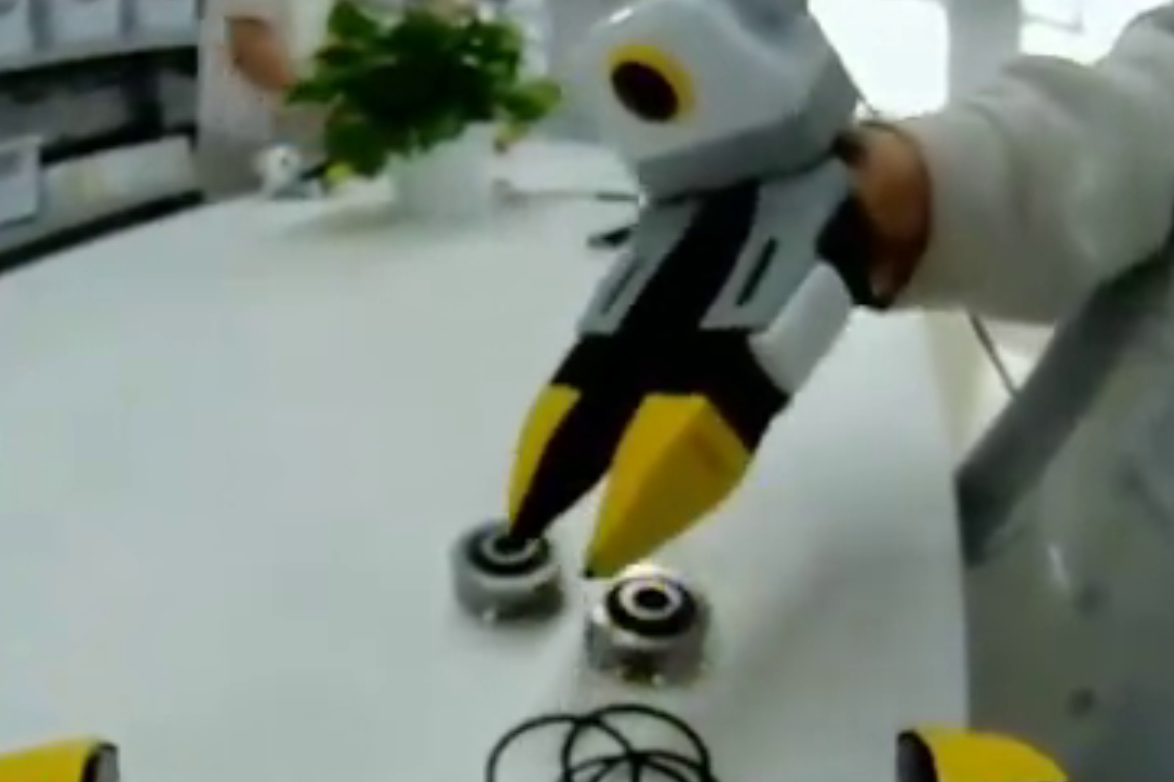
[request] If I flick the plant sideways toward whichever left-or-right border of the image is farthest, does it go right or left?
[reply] right
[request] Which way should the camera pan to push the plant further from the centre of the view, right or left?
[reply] right
